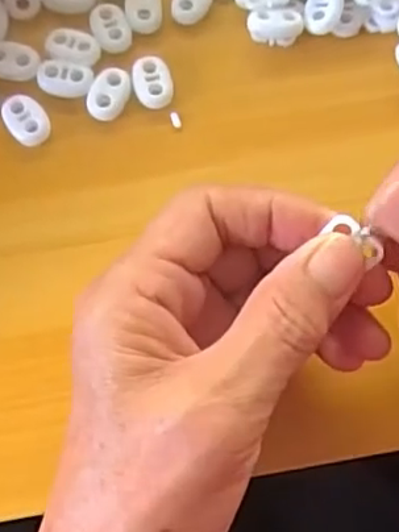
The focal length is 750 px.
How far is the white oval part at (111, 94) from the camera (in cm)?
29.6
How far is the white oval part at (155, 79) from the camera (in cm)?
29.9
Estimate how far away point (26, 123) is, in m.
0.291
